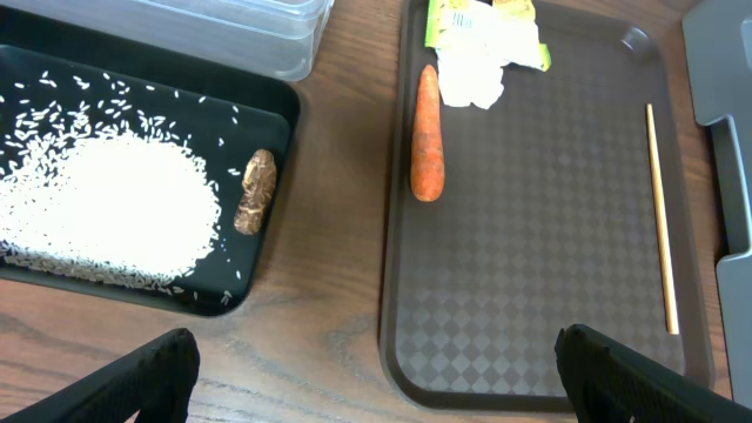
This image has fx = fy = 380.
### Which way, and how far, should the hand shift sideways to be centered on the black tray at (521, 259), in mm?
right by 128 millimetres

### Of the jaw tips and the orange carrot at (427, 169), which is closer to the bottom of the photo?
the jaw tips

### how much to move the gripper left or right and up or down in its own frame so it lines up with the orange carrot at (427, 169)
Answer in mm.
right by 40 millimetres, then down by 36 millimetres

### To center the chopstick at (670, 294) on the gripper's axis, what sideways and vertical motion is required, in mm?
right by 278 millimetres, then down by 157 millimetres

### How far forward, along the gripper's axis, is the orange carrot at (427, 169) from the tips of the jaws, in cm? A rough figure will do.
approx. 23 centimetres

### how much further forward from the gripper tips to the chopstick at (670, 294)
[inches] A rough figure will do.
approx. 9 inches

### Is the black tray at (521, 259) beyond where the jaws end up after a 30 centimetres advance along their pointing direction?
no

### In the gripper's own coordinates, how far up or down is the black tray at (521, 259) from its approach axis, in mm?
down by 116 millimetres

